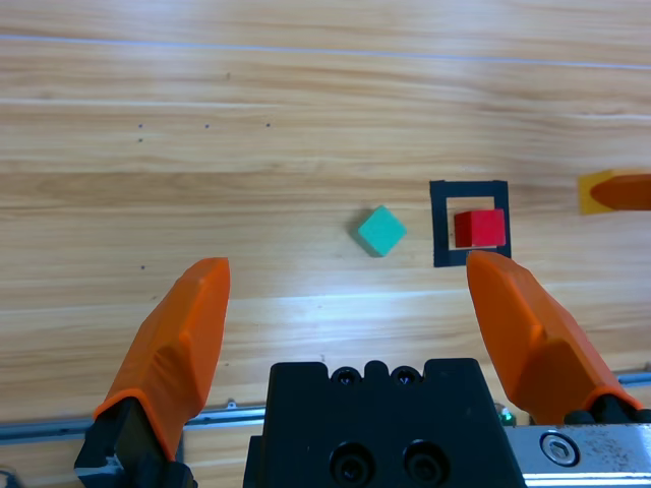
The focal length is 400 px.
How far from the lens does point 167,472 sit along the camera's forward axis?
78mm

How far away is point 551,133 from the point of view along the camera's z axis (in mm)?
504

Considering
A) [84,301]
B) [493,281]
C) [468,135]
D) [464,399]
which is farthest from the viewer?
[468,135]

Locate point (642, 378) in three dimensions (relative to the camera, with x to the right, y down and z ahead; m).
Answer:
(0.394, 0.164, 0.491)

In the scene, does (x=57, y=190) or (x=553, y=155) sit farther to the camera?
(x=553, y=155)

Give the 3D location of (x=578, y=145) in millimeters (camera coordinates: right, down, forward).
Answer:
(326, -130, 509)

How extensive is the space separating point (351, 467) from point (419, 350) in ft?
1.378

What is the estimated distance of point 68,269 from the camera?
40.9 cm

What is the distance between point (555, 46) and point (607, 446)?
1.935 ft

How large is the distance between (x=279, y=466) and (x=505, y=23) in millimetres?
592

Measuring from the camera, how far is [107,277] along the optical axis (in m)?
0.415

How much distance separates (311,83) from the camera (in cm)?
46.0

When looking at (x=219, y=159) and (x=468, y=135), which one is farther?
(x=468, y=135)

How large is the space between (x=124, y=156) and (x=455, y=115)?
38.2 cm

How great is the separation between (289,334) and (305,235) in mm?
112

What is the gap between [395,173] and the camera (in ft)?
1.539

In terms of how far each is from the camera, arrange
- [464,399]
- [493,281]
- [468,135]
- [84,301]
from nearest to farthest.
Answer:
[464,399]
[493,281]
[84,301]
[468,135]

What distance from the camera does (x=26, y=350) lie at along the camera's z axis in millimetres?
399

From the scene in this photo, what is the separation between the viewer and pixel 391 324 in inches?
18.05

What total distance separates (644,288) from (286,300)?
0.462 m

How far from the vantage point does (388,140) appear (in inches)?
18.51

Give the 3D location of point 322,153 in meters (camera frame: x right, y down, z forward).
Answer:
(-0.002, -0.108, 0.457)
